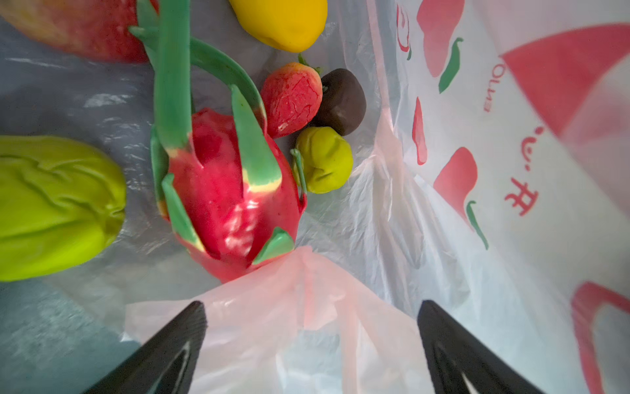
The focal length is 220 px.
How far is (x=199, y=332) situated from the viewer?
0.09m

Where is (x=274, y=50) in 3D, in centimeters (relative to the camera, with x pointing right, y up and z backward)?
(-3.6, 12.5, -20.7)

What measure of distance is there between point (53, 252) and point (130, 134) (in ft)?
0.26

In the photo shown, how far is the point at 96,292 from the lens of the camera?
0.16 metres

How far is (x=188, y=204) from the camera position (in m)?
0.12

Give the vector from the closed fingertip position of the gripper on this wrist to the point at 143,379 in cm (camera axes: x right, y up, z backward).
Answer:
(-4.8, 0.1, 3.3)

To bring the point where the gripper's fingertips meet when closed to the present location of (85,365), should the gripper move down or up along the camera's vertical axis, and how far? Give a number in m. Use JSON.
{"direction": "down", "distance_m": 0.073}

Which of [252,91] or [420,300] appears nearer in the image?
[252,91]

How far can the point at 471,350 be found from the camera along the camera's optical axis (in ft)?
0.22

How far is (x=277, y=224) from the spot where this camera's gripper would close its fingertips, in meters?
0.06

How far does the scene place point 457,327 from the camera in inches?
3.00

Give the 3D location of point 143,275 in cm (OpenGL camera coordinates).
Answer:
(-13.7, -6.3, -17.8)

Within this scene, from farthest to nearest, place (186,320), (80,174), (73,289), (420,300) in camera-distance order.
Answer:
(420,300), (73,289), (80,174), (186,320)

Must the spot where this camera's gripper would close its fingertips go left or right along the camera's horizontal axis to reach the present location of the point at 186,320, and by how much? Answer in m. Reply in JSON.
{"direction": "left", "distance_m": 0.047}

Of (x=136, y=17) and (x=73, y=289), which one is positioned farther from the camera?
(x=73, y=289)

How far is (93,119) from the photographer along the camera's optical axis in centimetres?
13.9

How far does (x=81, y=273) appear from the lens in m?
0.15

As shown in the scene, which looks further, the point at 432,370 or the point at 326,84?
the point at 326,84

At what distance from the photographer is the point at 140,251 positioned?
173 millimetres

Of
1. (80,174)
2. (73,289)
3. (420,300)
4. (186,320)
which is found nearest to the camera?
(186,320)

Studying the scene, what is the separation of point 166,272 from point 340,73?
23.0 centimetres

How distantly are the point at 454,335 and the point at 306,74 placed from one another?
0.592ft

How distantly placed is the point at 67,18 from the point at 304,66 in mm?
136

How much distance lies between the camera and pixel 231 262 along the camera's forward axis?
12.9cm

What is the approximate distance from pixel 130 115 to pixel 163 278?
125 millimetres

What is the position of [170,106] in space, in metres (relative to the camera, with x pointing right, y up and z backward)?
(-0.070, 0.040, -0.108)

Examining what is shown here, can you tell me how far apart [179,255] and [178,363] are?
0.425ft
